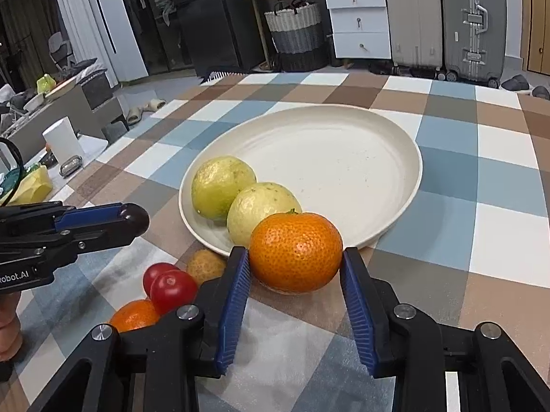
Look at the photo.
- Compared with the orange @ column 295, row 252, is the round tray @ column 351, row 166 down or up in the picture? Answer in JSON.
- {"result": "up"}
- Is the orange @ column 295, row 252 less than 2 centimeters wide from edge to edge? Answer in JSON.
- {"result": false}
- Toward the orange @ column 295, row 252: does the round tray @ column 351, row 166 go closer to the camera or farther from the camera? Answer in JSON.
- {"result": "closer"}
